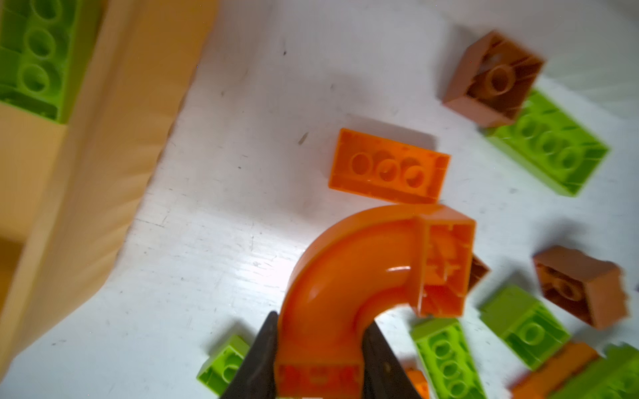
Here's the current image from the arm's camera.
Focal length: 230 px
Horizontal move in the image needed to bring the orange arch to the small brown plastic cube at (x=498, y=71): right.
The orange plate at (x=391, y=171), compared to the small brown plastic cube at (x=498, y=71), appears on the left side in the image.
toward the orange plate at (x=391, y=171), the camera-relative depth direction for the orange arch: farther
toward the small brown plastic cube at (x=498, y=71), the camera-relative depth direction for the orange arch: farther
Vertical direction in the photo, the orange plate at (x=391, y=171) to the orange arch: down.
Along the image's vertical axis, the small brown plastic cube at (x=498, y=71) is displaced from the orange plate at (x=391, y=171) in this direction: up.
